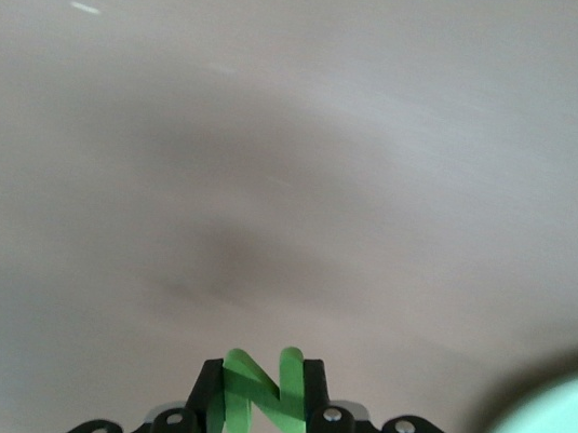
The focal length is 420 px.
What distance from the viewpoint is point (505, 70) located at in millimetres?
218

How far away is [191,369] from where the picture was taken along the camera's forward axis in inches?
10.67

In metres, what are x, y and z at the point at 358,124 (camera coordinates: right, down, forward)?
(0.038, -0.050, 0.230)

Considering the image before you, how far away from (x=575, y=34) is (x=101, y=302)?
310 millimetres

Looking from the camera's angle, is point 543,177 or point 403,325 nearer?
point 543,177

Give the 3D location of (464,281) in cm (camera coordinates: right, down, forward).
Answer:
(10.2, 3.8, 24.2)

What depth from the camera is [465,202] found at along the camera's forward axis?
23.3 centimetres

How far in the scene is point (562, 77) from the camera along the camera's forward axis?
0.22 meters

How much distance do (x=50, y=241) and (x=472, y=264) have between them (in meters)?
0.26

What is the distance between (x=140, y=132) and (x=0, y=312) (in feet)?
0.53

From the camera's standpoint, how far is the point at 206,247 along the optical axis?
0.830ft

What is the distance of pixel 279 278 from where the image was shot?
0.828 feet

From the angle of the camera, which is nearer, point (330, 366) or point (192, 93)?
point (192, 93)

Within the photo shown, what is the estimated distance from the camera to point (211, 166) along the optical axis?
0.24 meters

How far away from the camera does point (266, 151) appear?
23.8 cm

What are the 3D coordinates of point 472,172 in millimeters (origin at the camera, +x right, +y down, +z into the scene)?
(101, -24, 229)

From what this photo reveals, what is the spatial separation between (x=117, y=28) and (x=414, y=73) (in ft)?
0.54

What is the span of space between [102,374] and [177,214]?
127 mm

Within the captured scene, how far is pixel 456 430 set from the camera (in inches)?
10.25

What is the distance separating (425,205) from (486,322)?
0.08m

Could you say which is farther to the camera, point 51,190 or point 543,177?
point 51,190
